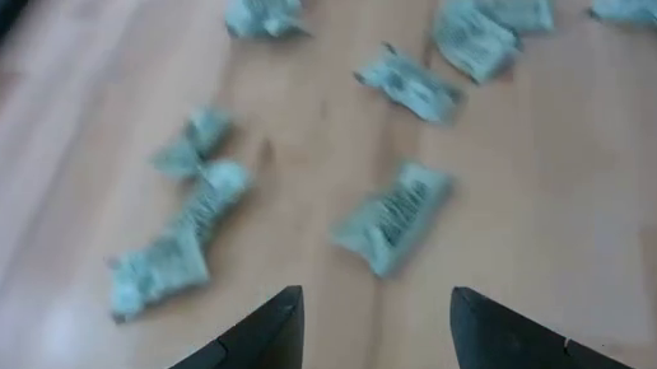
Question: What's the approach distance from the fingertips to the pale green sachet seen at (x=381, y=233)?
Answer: approximately 0.071 metres

